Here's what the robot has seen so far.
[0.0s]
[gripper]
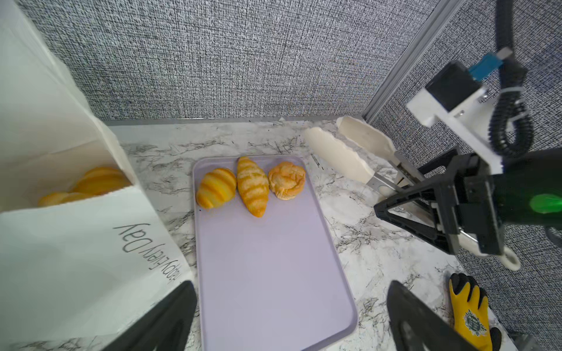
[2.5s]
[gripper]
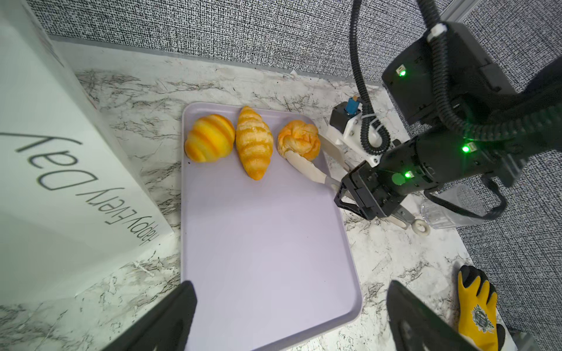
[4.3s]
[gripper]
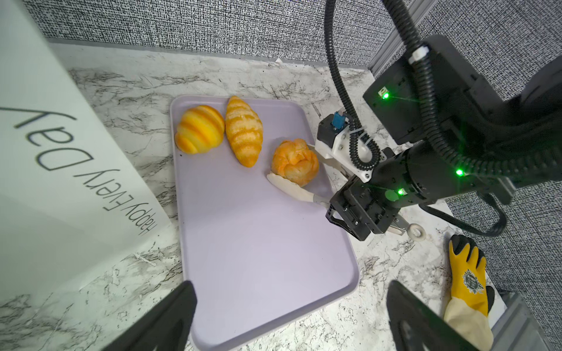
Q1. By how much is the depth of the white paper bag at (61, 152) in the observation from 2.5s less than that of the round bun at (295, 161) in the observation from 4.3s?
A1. 26 cm

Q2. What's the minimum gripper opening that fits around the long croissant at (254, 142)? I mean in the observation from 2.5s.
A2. around 7 cm

